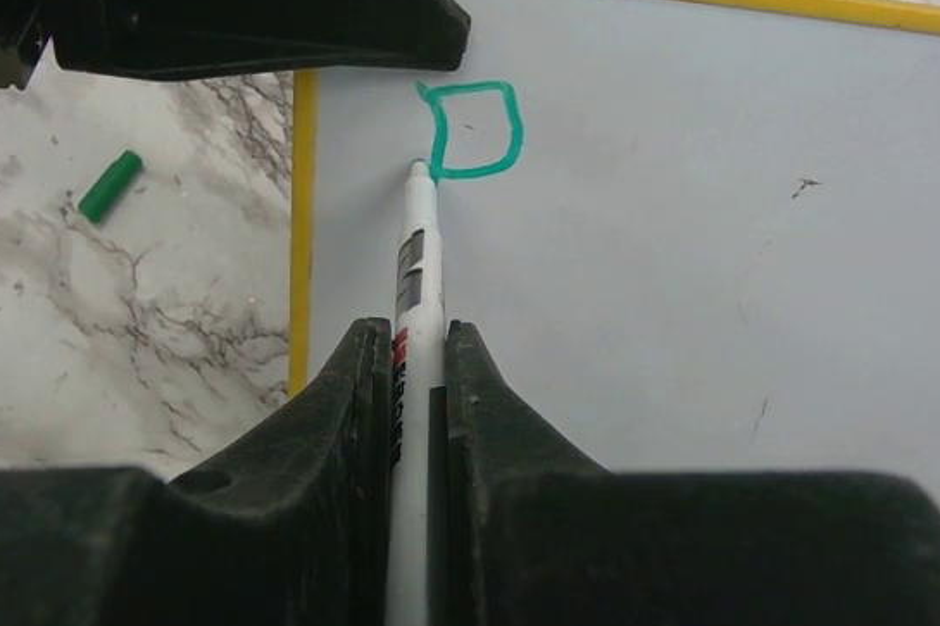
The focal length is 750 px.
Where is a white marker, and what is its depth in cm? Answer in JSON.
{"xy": [421, 288], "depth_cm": 15.2}
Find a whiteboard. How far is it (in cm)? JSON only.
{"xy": [808, 259], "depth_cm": 21.7}
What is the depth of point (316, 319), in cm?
22.8
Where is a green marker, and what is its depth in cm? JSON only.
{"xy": [107, 190], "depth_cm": 38.5}
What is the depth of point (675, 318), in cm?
22.8
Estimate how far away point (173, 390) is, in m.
0.36
